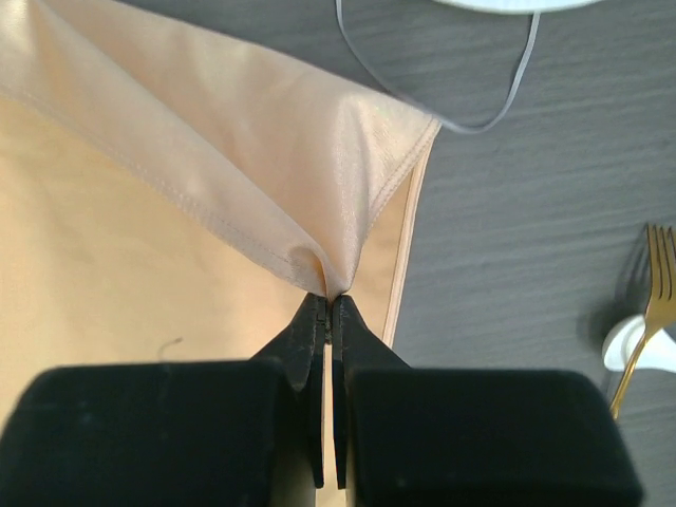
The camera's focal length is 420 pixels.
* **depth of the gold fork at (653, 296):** 27.5 cm
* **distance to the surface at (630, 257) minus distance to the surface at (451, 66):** 3.8 cm
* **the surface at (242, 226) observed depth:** 17.2 cm
